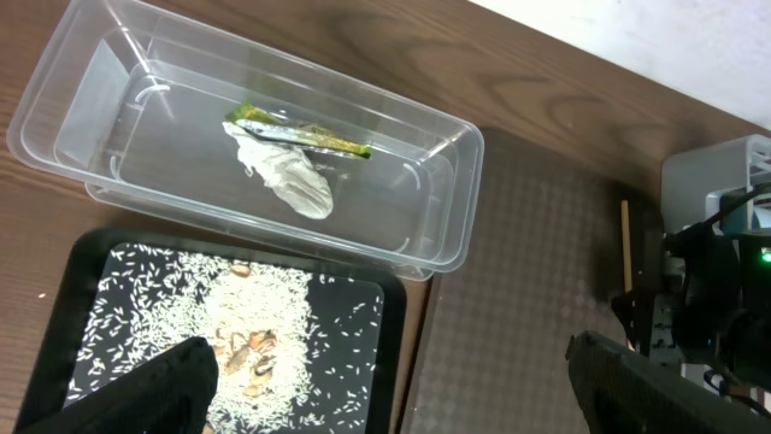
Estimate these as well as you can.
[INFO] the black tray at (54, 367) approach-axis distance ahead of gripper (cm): 14.6
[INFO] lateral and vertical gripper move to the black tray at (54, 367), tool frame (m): 0.257 to the left and 0.163 down
